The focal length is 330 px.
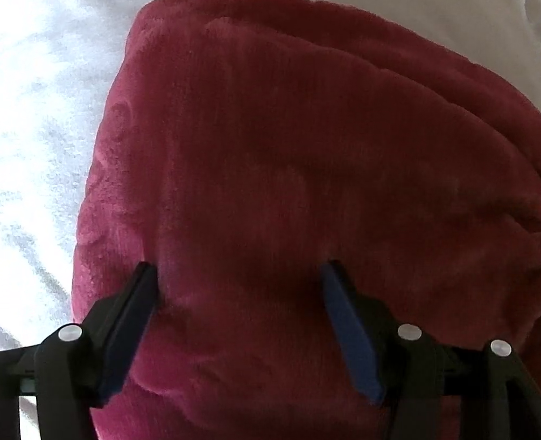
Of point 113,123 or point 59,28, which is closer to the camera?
point 113,123

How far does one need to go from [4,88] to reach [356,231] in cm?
30.9

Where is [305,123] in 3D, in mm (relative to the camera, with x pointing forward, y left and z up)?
(141, -16, 41)

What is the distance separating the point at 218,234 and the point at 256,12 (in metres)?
0.12

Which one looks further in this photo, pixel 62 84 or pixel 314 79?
pixel 62 84

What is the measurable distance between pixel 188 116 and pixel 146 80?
2.9 cm

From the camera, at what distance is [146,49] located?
0.449 feet

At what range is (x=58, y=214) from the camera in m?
0.21

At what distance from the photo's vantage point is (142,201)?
129mm

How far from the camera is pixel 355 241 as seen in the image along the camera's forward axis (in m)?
0.14

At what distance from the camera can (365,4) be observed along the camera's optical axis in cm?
24.5

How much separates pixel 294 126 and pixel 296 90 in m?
0.02

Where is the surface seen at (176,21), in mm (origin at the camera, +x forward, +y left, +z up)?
(142, 46, 99)

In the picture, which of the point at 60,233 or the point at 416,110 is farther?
the point at 60,233

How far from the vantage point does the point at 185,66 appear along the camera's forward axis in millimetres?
134

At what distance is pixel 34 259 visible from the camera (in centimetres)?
20.2

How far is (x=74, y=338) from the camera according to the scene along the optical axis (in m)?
0.07
